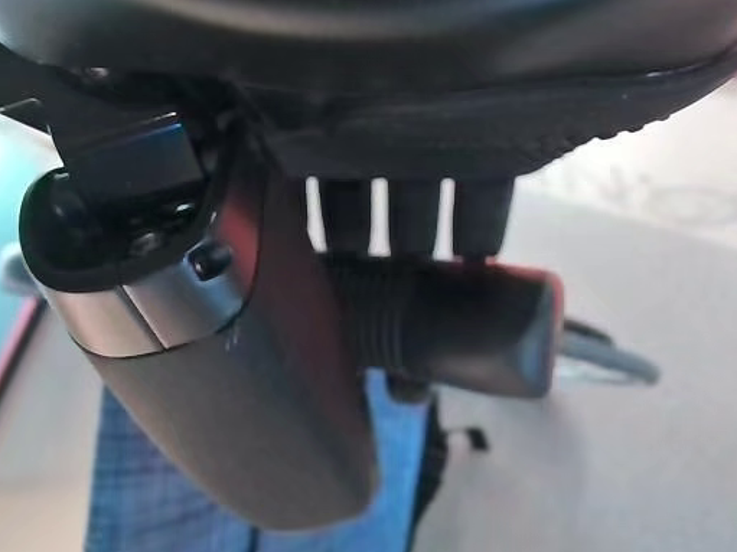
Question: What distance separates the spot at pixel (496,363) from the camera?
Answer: 10.6 centimeters

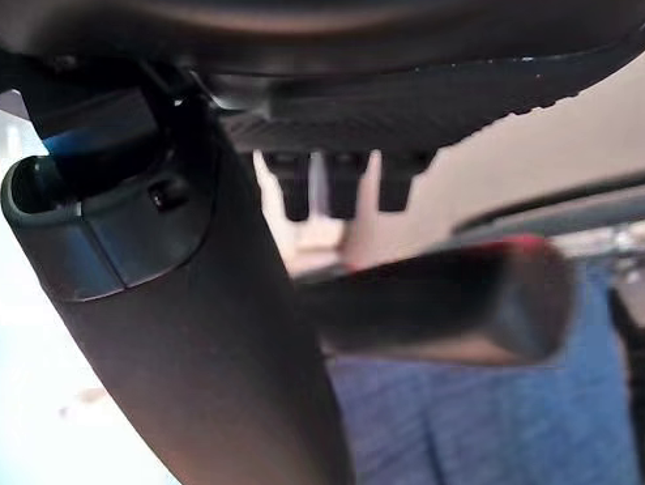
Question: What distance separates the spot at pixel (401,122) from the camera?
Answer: 7.6 centimeters

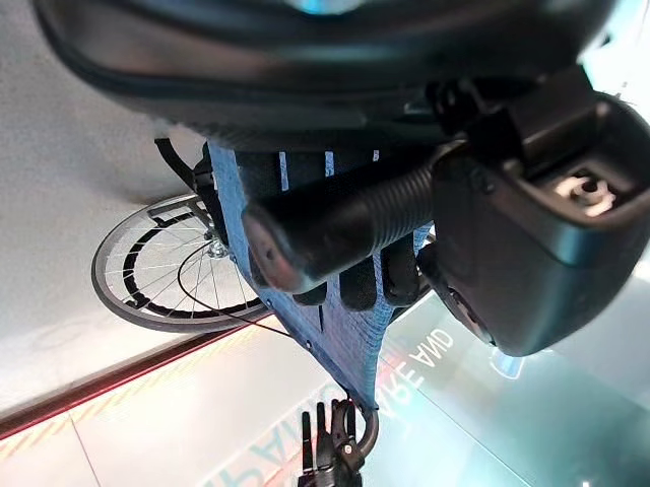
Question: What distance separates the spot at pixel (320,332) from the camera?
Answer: 29.4 centimeters

